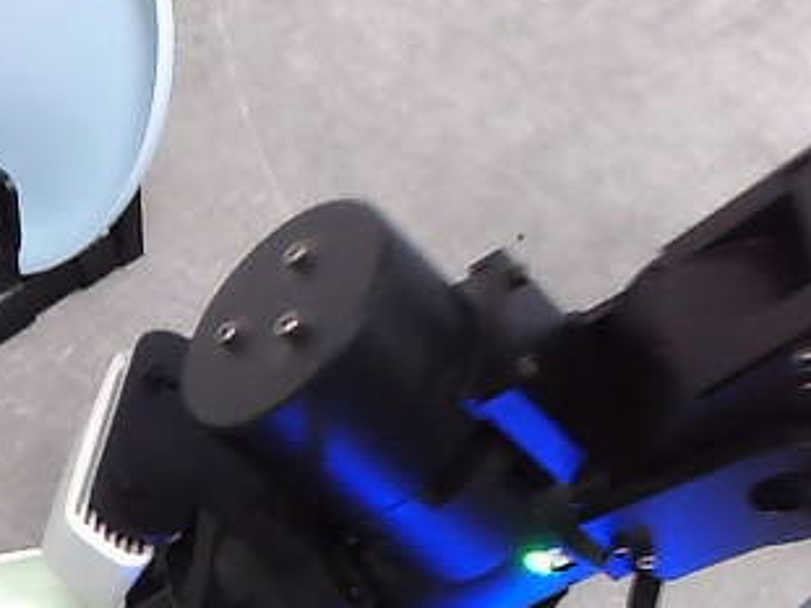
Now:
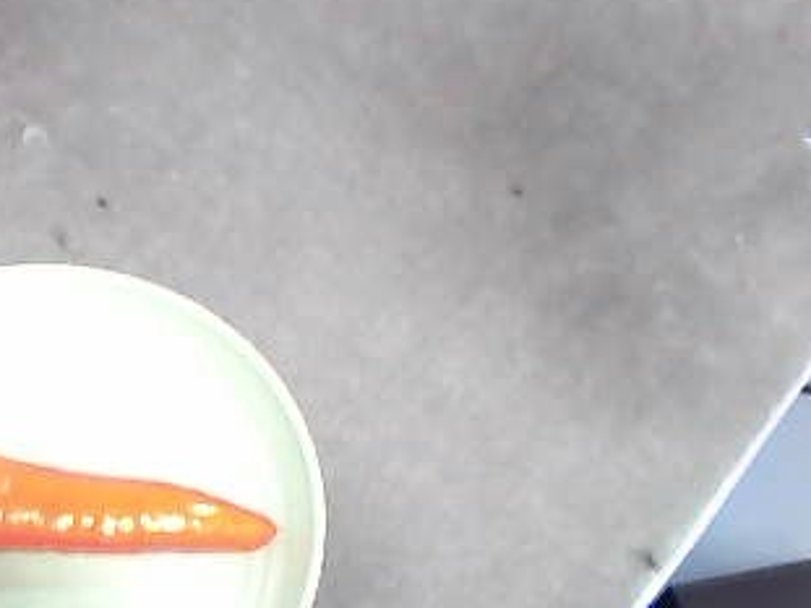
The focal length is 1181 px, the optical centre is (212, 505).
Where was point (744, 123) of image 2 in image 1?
hidden
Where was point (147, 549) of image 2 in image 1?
out of view
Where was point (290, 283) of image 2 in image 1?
hidden
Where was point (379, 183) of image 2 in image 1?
hidden
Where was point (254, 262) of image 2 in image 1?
hidden
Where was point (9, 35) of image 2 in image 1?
[99, 335]
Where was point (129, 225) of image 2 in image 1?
hidden
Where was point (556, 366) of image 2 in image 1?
out of view
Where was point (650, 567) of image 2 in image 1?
out of view
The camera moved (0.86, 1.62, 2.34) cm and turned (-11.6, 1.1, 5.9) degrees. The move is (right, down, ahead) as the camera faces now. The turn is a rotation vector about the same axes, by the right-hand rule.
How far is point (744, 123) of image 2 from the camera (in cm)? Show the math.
In image 1: hidden, so can't triangulate
Depth by eye ≈ 47.7 cm
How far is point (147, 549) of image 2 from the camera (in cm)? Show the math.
In image 1: out of view, so can't triangulate
Depth by eye ≈ 39.5 cm
